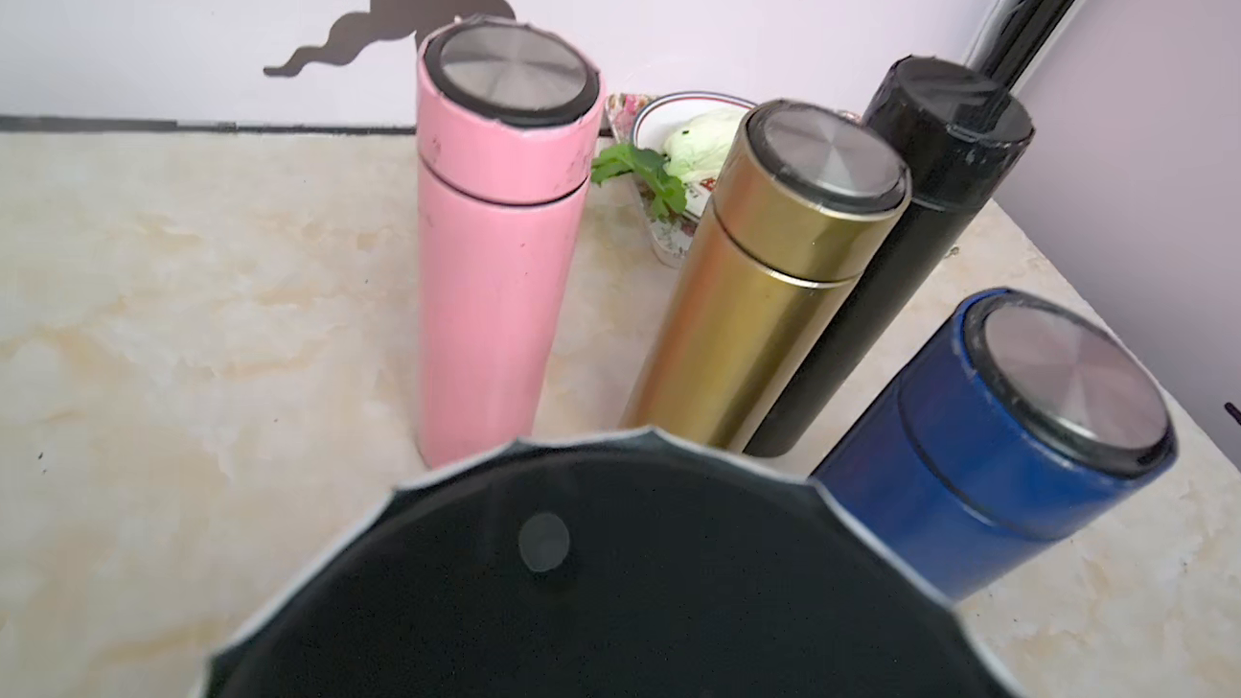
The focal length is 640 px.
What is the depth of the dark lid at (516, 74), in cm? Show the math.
Physical span ≈ 5.7 cm
Edge pixels: (427, 45), (596, 101)
Apparent span = √((596 − 427)² + (101 − 45)²) = 178 px
Depth = focal length × physical span / apparent span = 640 × 5.7 / 178 = 20.5 cm
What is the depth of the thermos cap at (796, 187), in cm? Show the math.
Physical span ≈ 5.8 cm
Edge pixels: (730, 154), (887, 232)
Apparent span = √((887 − 730)² + (232 − 154)²) = 175 px
Depth = focal length × physical span / apparent span = 640 × 5.8 / 175 = 21.2 cm
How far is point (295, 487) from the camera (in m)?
0.34
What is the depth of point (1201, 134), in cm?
57.4
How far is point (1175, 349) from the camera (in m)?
0.61
